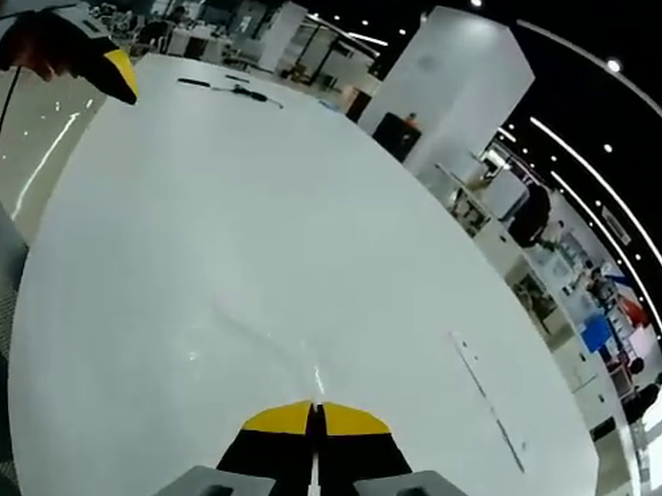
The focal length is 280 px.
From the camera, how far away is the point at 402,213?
765 millimetres

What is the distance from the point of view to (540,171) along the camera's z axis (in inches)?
168.88

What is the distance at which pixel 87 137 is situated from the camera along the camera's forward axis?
0.32 metres

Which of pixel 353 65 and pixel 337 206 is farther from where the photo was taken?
pixel 353 65

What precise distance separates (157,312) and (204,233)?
0.430 feet

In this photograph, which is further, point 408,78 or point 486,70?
point 408,78

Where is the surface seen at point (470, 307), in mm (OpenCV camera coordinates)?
(321, 131, 581)

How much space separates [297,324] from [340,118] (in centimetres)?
141.0

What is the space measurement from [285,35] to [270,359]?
6.46m

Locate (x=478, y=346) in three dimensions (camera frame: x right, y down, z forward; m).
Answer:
(0.295, 0.189, 0.482)

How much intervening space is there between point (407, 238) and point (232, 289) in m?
0.47

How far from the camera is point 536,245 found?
2.28 meters

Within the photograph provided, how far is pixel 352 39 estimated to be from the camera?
4601 mm

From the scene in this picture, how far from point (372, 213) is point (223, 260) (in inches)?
16.16

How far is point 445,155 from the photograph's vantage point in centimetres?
264.9

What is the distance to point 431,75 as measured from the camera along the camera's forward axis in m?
2.46

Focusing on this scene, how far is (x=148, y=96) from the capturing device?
53.7 cm

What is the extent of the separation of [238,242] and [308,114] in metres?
0.96

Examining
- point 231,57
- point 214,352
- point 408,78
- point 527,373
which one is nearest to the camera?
point 214,352

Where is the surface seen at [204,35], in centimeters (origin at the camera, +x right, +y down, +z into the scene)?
(-216.2, -386.1, 363.4)

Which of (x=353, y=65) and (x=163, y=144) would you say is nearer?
(x=163, y=144)

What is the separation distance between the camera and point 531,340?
2.263 feet

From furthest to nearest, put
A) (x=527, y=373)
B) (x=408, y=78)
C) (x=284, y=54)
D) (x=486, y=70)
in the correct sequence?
(x=284, y=54) → (x=408, y=78) → (x=486, y=70) → (x=527, y=373)
